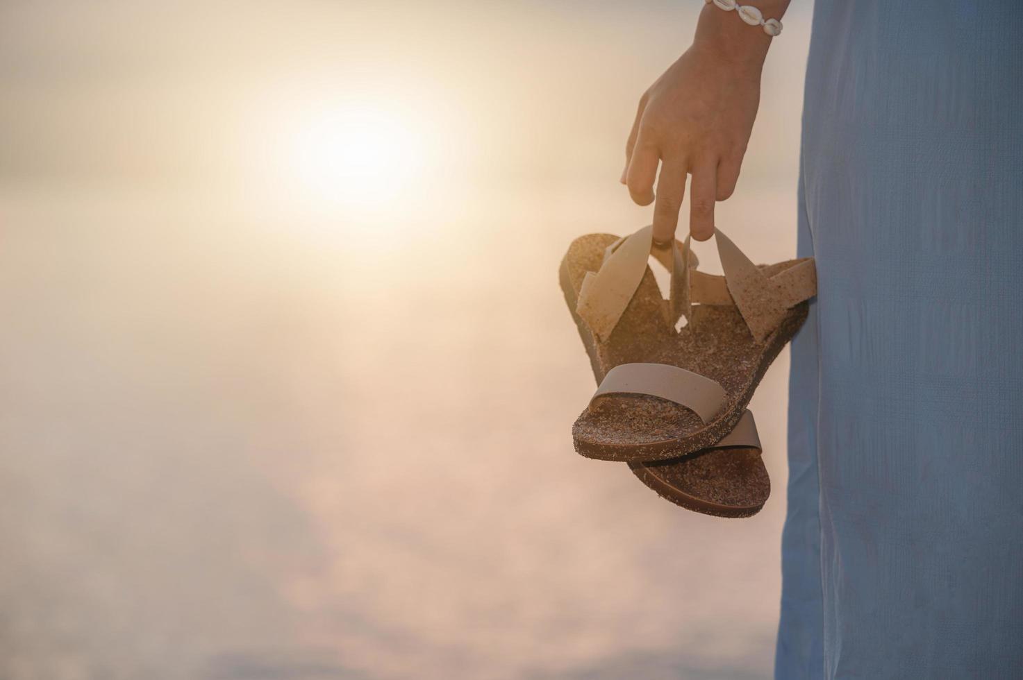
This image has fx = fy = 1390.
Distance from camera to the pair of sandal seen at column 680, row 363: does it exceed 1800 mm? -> No
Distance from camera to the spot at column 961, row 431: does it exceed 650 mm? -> Yes
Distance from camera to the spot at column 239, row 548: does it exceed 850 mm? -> Yes
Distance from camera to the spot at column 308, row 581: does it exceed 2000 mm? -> No
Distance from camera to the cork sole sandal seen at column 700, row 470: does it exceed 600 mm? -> Yes
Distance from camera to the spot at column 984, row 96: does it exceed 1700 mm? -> No
